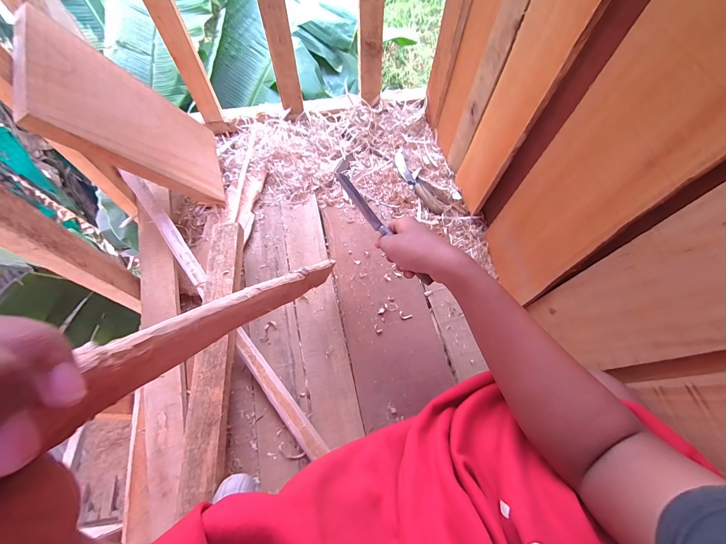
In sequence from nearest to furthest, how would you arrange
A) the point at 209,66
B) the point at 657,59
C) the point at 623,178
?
the point at 657,59 < the point at 623,178 < the point at 209,66

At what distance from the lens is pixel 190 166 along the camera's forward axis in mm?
636

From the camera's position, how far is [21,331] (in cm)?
8.3

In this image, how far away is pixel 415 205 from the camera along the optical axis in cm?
71.2

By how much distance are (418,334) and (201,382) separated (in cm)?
38.2

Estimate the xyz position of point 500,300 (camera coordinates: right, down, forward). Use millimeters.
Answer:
(153, 32, 343)

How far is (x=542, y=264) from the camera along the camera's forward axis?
520 millimetres

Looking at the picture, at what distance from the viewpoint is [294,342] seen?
58.9 centimetres

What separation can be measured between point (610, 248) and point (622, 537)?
297 mm

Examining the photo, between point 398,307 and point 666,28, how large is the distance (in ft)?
1.624

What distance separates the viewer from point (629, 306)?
0.376m

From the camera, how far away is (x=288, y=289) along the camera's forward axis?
0.330 m

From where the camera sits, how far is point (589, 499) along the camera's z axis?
29.1 cm

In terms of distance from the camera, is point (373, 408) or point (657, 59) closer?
point (657, 59)

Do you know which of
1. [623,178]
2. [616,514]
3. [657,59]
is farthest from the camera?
[623,178]

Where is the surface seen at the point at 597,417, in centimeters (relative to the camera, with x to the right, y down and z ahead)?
(22.3, 13.9, 29.3)

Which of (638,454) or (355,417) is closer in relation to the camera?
(638,454)

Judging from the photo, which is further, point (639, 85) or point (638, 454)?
point (639, 85)

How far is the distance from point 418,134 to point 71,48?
0.689m

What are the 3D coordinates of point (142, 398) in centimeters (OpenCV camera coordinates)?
(-35.6, 20.4, 49.6)

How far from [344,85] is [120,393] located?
6.180ft

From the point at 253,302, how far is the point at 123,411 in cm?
43.6

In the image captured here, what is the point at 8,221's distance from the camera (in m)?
0.374
